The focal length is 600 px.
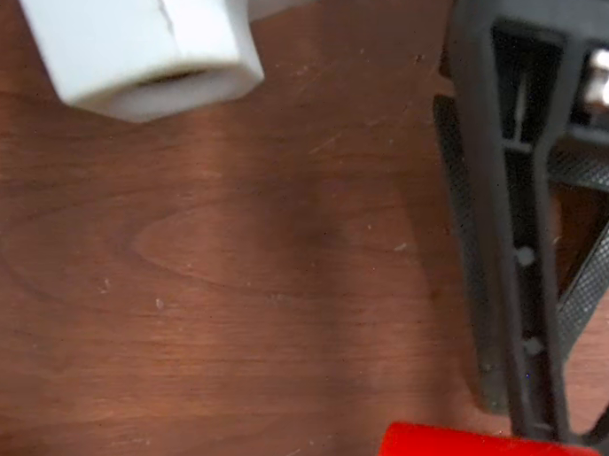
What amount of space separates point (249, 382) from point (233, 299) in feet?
0.076

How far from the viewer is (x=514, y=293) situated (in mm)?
103

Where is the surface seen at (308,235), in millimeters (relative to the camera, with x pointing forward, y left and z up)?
(186, -2, -3)

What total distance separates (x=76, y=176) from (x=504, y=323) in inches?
5.74

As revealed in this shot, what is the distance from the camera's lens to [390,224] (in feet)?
0.593

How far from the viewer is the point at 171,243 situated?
0.195 meters

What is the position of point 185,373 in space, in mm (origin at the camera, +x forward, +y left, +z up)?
(183, 32, -40)

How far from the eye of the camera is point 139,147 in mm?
206

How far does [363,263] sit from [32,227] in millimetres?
97

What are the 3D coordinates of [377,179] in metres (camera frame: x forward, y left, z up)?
(0.186, -0.022, 0.013)

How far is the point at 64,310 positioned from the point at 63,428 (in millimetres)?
32

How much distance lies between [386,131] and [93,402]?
11.1 centimetres

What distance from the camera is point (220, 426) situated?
0.176m

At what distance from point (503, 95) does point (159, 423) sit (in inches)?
5.18

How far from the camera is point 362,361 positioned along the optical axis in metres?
0.171

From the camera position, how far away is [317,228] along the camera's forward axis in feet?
0.609

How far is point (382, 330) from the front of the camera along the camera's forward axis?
17.2cm

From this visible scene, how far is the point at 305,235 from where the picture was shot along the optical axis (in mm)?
186
